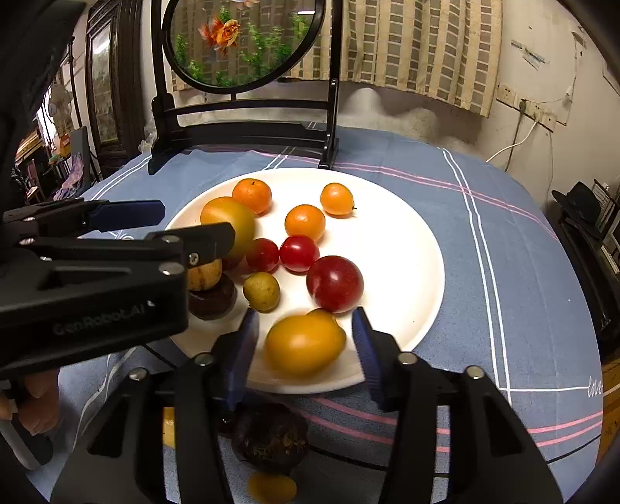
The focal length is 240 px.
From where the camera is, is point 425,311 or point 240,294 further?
point 240,294

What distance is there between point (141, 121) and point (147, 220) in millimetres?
1539

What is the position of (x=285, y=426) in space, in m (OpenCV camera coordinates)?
(-0.012, 0.093, 0.103)

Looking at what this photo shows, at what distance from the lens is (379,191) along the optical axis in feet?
0.844

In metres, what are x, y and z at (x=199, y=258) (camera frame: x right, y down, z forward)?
(-0.048, 0.002, 0.100)

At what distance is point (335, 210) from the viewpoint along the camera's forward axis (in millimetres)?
251

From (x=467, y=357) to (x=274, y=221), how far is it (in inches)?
9.04

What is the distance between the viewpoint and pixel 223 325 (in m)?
0.167

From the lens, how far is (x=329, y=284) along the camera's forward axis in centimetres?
15.5

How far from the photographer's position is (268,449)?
0.294 ft

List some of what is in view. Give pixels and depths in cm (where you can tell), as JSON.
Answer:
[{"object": "green-orange fruit", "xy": [230, 218]}, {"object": "white plate", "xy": [407, 240], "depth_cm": 21.8}, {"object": "round fish-painted screen", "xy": [240, 39]}, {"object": "dark mangosteen", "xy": [271, 438], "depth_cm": 9.4}, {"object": "orange-yellow fruit", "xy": [305, 345], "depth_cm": 12.2}]

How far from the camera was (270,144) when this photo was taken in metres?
0.378

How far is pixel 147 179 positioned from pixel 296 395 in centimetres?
42.7

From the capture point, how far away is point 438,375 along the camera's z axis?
0.071 meters

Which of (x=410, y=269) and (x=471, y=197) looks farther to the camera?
(x=471, y=197)

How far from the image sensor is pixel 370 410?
0.129m

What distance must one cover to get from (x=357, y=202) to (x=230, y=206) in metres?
0.141

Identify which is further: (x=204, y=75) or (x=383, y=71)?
(x=383, y=71)
